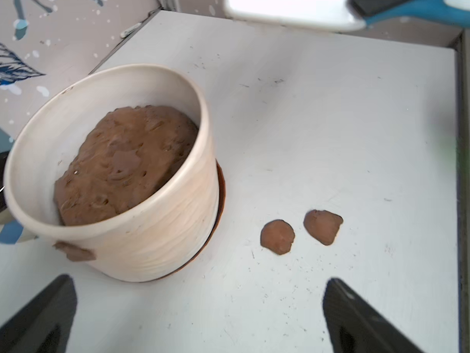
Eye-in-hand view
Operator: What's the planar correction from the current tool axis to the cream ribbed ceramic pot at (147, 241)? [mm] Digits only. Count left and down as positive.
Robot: (46, 88)
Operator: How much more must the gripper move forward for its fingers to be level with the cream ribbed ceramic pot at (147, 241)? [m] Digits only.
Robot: 0.103
